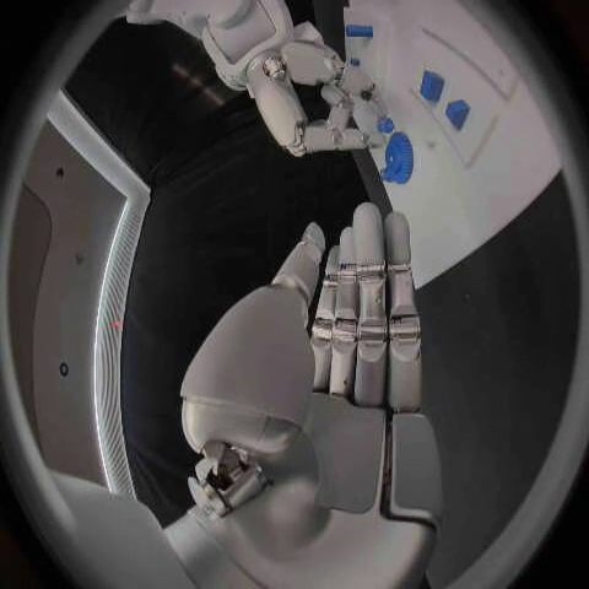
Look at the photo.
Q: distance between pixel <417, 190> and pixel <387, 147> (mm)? 73 mm
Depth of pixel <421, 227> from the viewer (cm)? 18.3 cm
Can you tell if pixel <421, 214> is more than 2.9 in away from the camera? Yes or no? yes
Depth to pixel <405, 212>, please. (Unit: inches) 8.5 in
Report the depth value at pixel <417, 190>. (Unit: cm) 16.9 cm
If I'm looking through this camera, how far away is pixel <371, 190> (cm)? 35.4 cm
